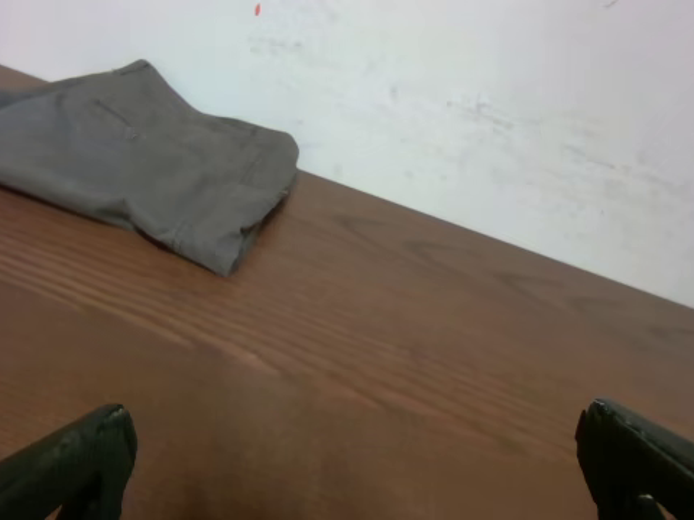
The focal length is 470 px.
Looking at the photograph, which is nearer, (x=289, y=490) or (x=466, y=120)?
(x=289, y=490)

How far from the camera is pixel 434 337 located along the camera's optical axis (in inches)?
15.97

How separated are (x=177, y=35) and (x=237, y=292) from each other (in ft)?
1.165

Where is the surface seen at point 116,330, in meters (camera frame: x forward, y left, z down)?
(0.311, 0.152, 0.046)

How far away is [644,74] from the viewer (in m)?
0.497

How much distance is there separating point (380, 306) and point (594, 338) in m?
0.244

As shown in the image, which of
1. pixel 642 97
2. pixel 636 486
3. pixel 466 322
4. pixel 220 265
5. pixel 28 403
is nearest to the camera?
pixel 636 486

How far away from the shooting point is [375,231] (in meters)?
0.534

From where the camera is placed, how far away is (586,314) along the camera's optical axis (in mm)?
524

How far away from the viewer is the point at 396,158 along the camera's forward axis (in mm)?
584

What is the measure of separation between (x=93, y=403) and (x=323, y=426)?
133mm

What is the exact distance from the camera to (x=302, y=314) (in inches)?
14.96

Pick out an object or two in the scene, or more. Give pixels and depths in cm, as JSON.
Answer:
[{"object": "white wall", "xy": [542, 101], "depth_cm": 52.6}]

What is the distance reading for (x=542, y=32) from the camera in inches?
19.40

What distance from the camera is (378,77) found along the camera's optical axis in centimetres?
54.0

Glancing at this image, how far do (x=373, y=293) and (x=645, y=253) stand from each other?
40.0 cm

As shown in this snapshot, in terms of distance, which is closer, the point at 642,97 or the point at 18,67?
the point at 642,97

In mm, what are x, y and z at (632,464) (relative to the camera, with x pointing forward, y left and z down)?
(76, -47, 34)
